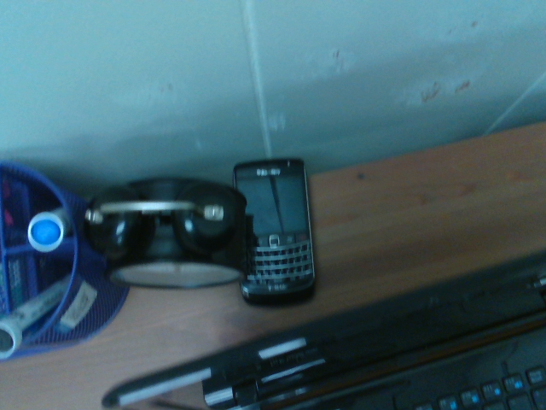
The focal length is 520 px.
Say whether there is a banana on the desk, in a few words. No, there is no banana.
depth from camera for the surface at [108, 100]
[inches] 10.8 in, roughly.
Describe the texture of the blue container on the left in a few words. Fine mesh with small holes
What's the range from the camera to the black alarm clock at [166, 231]? [inches] Somewhere near 11.5 in.
What depth does the camera see the black keypad phone at [275, 231] at? [inches] That's 14.4 in.
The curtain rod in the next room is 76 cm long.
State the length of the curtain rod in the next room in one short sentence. The curtain rod is 76 cm long.
Camera distance of the surface at [2, 390]? [inches] The depth is 14.5 in.
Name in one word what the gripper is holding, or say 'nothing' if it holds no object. Nothing
